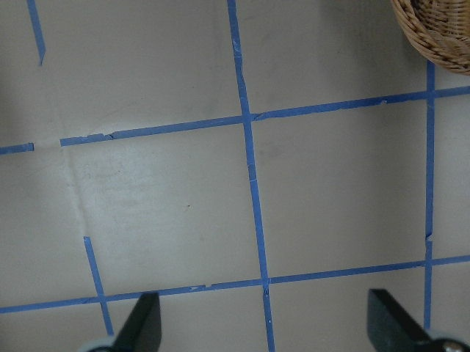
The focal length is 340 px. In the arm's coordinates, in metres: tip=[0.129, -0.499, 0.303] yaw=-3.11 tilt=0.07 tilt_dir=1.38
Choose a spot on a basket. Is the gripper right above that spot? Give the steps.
Basket: at (435, 26)
Where the gripper would land: (249, 178)
Offset right in the picture ~ 0.221 m
Offset up in the picture ~ 0.184 m
Picture right, in the arm's axes = (cos(yaw), sin(yaw)) = (cos(-3.11), sin(-3.11)) = (-1.000, -0.032)
Picture up, in the arm's axes = (-sin(yaw), cos(yaw)) = (0.032, -1.000)
Move = offset right * picture right + offset up * picture up = 0.221 * (-1.000, -0.032) + 0.184 * (0.032, -1.000) = (-0.215, -0.191) m
Target = tip + move = (0.129, -0.499) + (-0.215, -0.191) = (-0.086, -0.690) m
Distance to move = sqrt((-0.215)**2 + (-0.191)**2) = 0.288 m
Lined up (within 0.02 m)? 0.288 >= 0.02, so no
